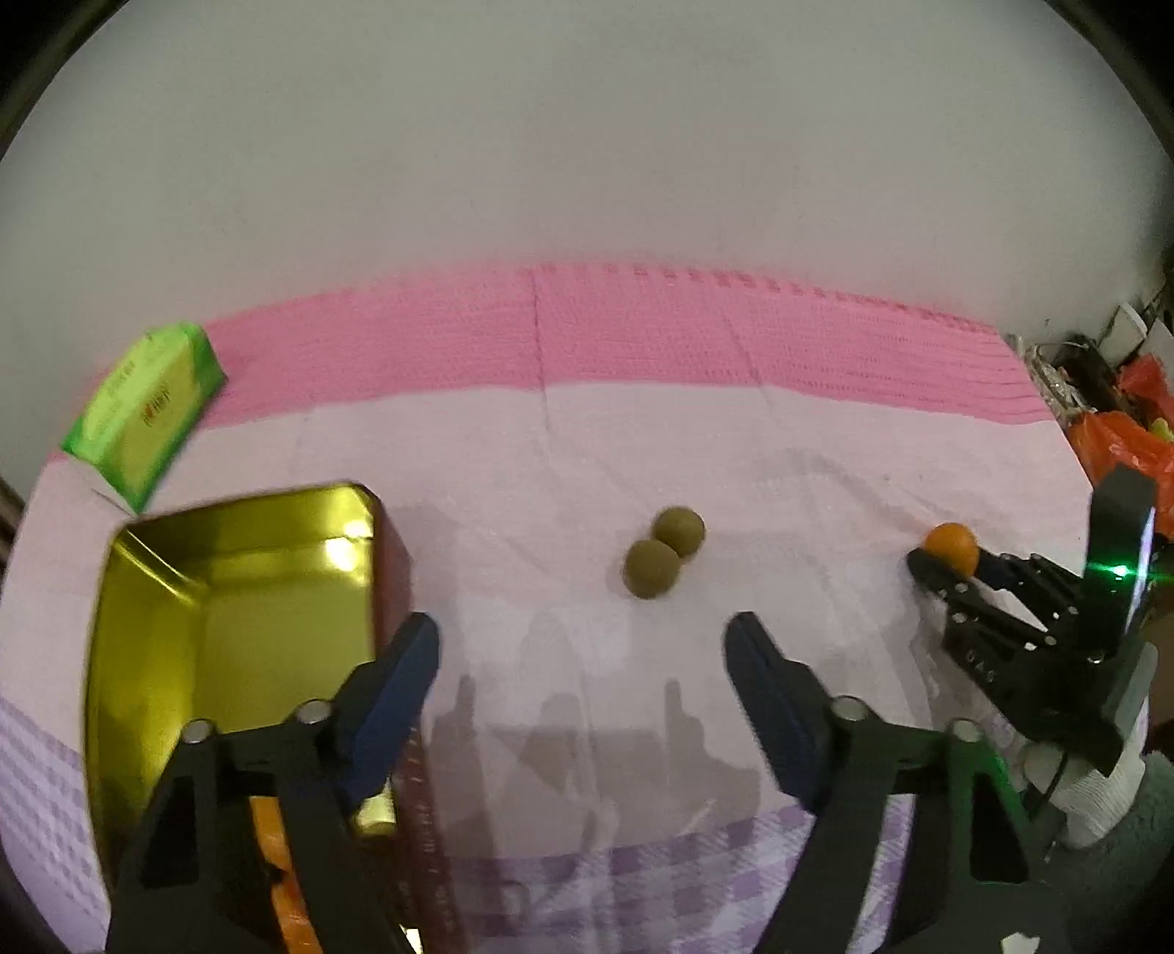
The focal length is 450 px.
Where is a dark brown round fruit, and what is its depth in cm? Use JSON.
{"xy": [650, 564], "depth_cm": 19.3}
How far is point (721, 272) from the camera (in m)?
0.365
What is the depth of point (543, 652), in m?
0.187
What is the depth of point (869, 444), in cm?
26.8
